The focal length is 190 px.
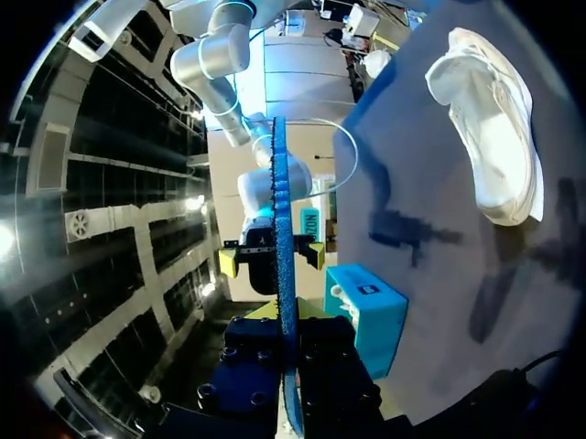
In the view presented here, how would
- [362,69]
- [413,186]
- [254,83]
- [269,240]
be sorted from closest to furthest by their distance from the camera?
1. [269,240]
2. [413,186]
3. [254,83]
4. [362,69]

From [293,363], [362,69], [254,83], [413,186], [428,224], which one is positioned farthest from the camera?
[362,69]

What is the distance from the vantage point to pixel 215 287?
288.03 inches

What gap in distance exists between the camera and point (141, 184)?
13.354 ft

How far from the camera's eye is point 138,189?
13.108 ft

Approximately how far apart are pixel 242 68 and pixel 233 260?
408 millimetres

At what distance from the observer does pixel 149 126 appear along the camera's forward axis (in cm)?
402.6

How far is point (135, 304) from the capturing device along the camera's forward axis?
347.8cm

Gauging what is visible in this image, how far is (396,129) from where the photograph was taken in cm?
40.7

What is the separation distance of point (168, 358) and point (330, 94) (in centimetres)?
744.5

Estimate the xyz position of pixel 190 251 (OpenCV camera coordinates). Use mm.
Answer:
(-3581, 962, 6197)

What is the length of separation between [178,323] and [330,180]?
632.9cm

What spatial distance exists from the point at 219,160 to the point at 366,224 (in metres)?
1.923

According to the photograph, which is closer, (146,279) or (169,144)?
(146,279)

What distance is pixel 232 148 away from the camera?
202.7 cm

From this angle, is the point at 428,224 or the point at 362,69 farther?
the point at 362,69

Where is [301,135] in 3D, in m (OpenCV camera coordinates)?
(0.115, -1.005, 2.042)

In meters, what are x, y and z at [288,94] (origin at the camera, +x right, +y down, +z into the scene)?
(-0.032, -1.563, 1.962)

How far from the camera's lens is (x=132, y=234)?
3776 millimetres

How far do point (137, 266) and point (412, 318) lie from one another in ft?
18.636

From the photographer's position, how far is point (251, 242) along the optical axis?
0.939 feet

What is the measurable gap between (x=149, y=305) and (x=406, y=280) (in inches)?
232.40

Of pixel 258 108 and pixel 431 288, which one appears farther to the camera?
pixel 258 108
